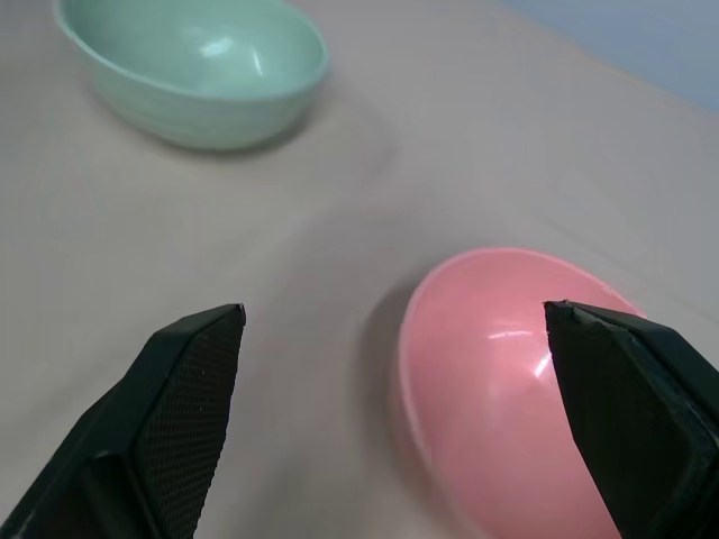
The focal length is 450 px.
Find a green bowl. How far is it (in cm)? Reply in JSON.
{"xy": [197, 69], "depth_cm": 29.8}
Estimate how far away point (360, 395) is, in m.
0.199
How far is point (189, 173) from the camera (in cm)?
24.6
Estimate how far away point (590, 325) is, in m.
0.082
